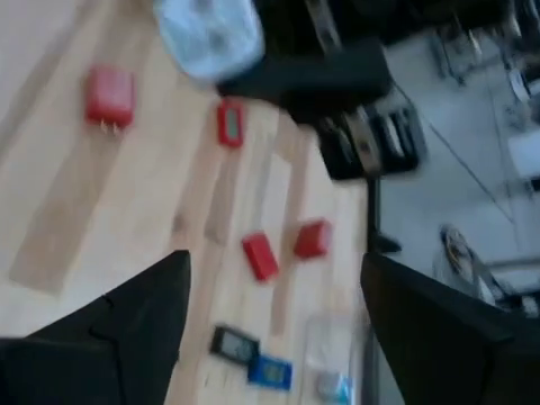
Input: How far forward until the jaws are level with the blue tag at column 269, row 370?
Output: Around 255 millimeters.
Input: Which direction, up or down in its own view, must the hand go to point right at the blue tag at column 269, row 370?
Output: Down.
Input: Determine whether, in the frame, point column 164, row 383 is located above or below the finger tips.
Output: Below.
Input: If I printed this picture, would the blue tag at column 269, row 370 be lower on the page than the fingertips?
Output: Yes.
